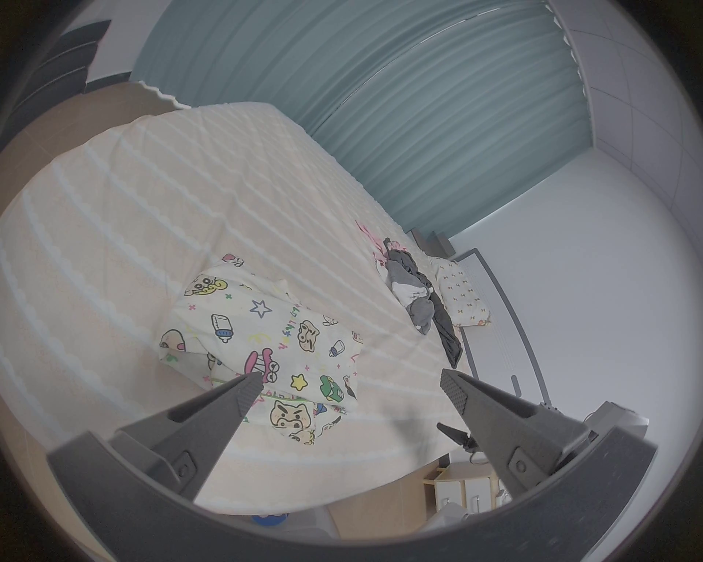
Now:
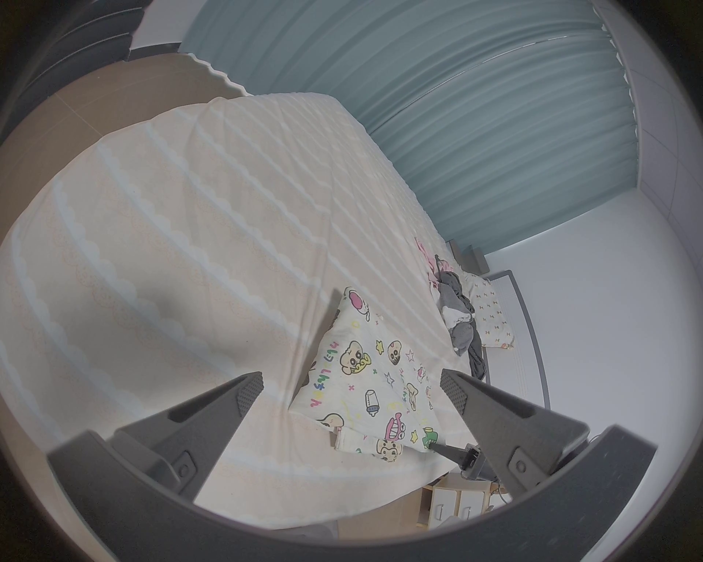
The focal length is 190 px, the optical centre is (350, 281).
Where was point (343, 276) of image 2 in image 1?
[244, 245]
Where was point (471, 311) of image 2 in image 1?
[428, 285]
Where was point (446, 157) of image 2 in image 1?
[390, 146]
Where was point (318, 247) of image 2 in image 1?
[216, 220]
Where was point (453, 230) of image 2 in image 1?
[411, 218]
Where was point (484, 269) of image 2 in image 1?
[449, 252]
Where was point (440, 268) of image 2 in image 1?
[389, 248]
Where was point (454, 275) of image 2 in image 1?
[406, 253]
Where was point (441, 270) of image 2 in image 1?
[390, 250]
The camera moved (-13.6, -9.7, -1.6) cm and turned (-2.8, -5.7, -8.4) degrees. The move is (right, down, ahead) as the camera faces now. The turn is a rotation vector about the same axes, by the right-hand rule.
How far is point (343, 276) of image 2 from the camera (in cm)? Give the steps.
In image 1: (244, 245)
Lens distortion: too large to triangulate
Estimated depth ≈ 34.3 cm
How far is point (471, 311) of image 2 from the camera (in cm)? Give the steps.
In image 1: (428, 285)
Lens distortion: too large to triangulate
Estimated depth ≈ 74.5 cm
